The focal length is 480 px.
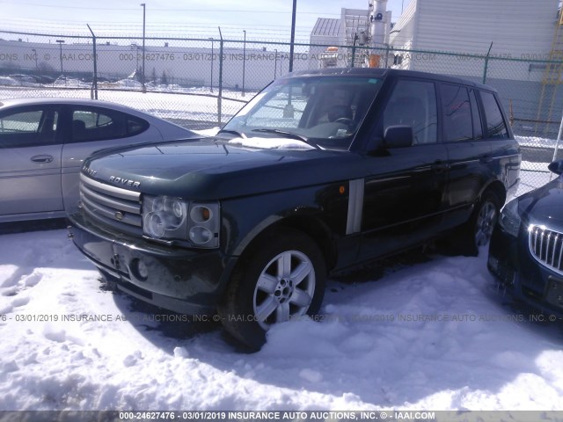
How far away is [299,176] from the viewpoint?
10.3 feet

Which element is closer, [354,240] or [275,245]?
[275,245]

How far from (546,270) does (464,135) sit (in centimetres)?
181

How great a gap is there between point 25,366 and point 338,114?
282 cm

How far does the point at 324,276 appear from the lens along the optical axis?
3457mm

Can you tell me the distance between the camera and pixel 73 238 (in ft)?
11.8

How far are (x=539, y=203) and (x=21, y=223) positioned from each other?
17.8ft

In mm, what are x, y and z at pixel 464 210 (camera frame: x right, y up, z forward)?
(1881, 5, 4902)

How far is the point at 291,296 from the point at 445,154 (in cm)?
214

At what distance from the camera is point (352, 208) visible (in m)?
3.52

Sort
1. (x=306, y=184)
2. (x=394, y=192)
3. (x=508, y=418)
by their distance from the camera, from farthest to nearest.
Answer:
(x=394, y=192)
(x=306, y=184)
(x=508, y=418)

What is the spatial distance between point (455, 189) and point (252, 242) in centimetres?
250

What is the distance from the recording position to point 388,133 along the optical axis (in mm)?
3549

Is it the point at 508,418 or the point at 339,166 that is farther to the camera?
the point at 339,166

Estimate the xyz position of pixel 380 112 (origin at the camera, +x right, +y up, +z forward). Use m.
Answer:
(0.78, 0.77, 3.78)

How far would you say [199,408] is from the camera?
256 centimetres

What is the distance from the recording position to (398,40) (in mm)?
23516

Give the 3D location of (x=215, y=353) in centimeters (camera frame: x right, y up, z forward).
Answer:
(-43, -93, 310)

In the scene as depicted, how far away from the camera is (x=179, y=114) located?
1745 cm

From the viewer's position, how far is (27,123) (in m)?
5.25

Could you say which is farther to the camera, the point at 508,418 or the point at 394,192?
the point at 394,192

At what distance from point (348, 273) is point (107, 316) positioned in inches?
88.6

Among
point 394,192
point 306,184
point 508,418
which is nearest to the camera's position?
point 508,418
